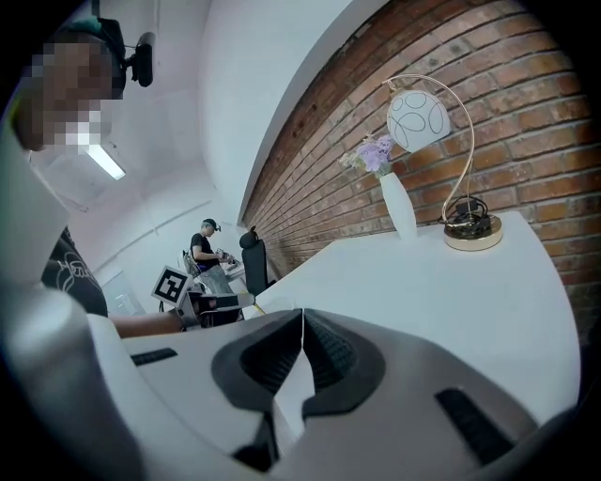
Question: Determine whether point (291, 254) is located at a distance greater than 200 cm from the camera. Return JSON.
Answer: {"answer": false}

